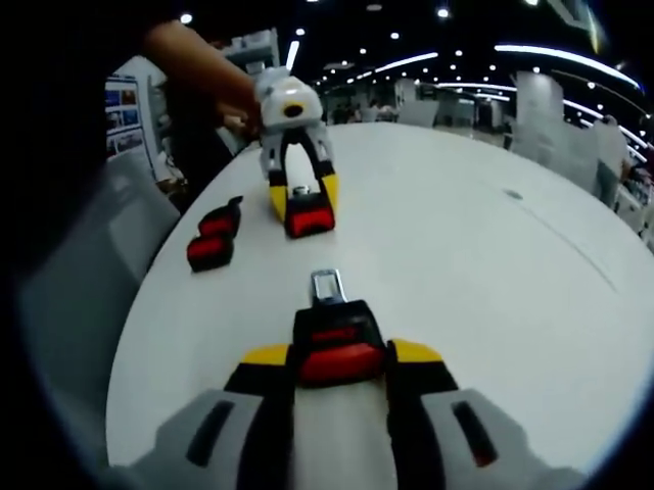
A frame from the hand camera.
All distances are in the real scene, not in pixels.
A straight line from pixel (x=360, y=102) to pixel (x=455, y=313) would be 6.455 meters long.
Measured from the camera, pixel (x=360, y=102) is 5.000 meters away.
Measured in 3D, the distance from pixel (x=178, y=380) to pixel (x=471, y=110) is 6.379 meters.
The distance between the lens and pixel (x=455, y=313) is 0.137 meters.
Of pixel (x=466, y=129) and pixel (x=179, y=337), the shallower in depth is pixel (x=179, y=337).
The z-distance from the camera to pixel (x=471, y=110) is 3.822 meters.
Measured point to point, pixel (x=466, y=129) and pixel (x=179, y=337) are 6.317 meters apart.
From the camera's viewpoint, the farther of pixel (x=178, y=380) and pixel (x=296, y=100) is pixel (x=296, y=100).
